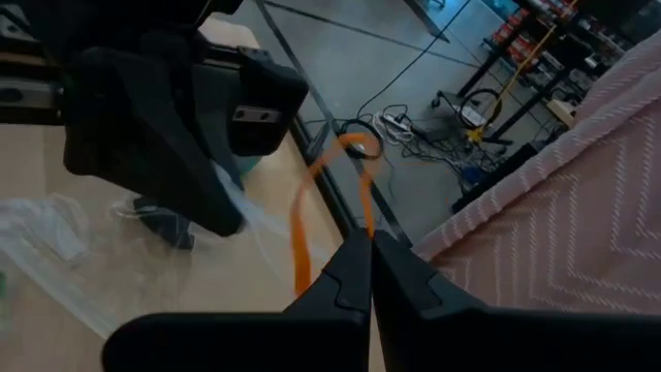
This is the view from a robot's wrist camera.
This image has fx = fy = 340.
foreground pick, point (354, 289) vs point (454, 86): Point (354, 289)
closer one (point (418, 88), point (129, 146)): Point (129, 146)
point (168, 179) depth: 5.4 inches
